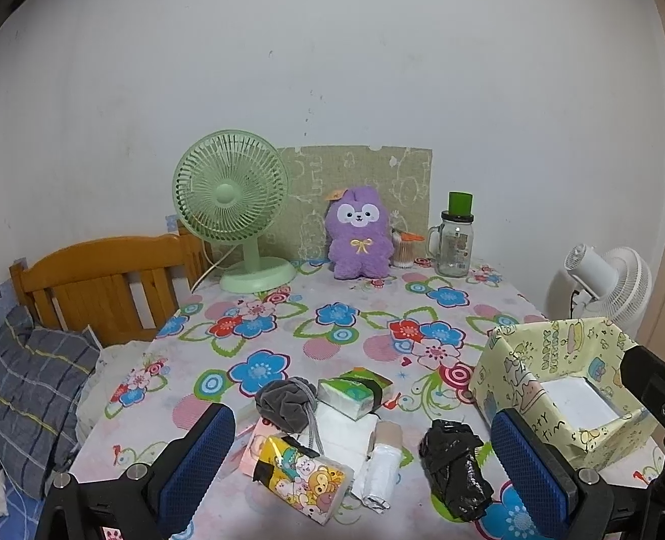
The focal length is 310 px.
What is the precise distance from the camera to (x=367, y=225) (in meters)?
0.654

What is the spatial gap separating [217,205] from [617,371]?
0.647 m

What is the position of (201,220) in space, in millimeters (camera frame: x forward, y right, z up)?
(528, -237, 96)

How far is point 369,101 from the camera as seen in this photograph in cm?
65.8

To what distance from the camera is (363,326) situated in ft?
1.560

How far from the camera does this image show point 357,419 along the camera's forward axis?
0.276 metres

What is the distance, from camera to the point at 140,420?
29.4cm

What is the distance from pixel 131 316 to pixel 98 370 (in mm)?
237

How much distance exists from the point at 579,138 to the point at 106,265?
1.430 m

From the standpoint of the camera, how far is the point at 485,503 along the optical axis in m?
0.169

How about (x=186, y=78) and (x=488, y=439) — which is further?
(x=186, y=78)

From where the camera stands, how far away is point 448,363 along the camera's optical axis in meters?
0.379

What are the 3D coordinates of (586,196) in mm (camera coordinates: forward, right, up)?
(704, 764, 266)

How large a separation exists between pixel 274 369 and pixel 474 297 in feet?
1.309

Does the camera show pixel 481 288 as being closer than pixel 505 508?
No

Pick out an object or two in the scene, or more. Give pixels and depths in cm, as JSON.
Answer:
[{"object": "white roll", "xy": [382, 472], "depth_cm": 21.7}, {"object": "green lid", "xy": [460, 204], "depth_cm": 60.7}, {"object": "crumpled black bag", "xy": [455, 462], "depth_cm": 20.4}, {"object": "green tissue pack", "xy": [351, 397], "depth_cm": 27.7}, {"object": "green desk fan", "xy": [230, 207], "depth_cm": 51.7}, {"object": "purple plush toy", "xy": [359, 232], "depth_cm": 64.8}]

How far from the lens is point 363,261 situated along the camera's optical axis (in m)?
0.644
